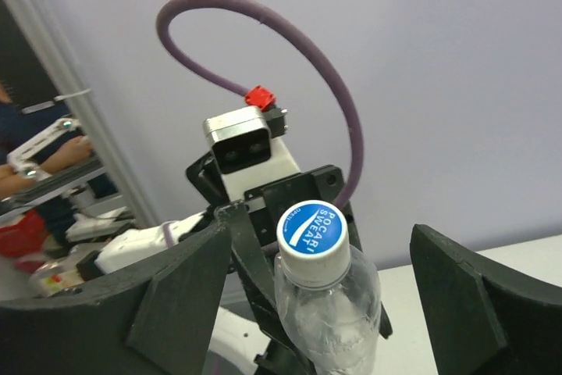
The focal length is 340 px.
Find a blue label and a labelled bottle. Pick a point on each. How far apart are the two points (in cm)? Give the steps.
Blue label: pixel (311, 224), depth ≈ 14.0 cm
Labelled bottle: pixel (325, 275), depth ≈ 14.3 cm
Difference in the image plane ≈ 2.2 cm
Depth difference = 14.3 - 14.0 = 0.3 cm
Distance = sqrt(difference in the image plane^2 + depth difference^2) = sqrt(2.2^2 + 0.3^2) = 2.2 cm
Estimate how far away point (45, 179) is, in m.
0.698
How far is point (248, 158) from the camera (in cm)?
25.4
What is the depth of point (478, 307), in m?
0.085
